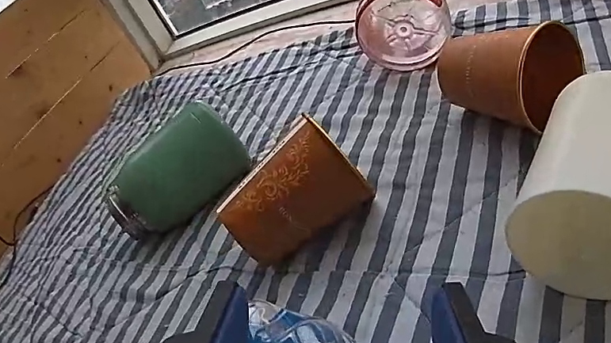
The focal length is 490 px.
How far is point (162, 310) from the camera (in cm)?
33.6
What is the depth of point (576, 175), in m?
0.177
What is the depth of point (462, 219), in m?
0.285
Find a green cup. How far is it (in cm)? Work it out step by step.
Pixel: (183, 165)
Endpoints: (145, 139), (201, 209)
Size in pixels = sqrt((201 - 145)^2 + (209 - 139)^2) = 90 px
Actual size: about 7.7 cm
Depth = focal length * actual size / size in pixels = 490 * 7.7 / 90 = 41.9 cm
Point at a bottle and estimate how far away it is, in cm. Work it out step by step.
Pixel: (403, 26)
Endpoints: (360, 0), (451, 29)
Size in pixels = sqrt((451 - 360)^2 + (29 - 0)^2) = 96 px
Actual size: about 8.3 cm
Depth = focal length * actual size / size in pixels = 490 * 8.3 / 96 = 42.4 cm
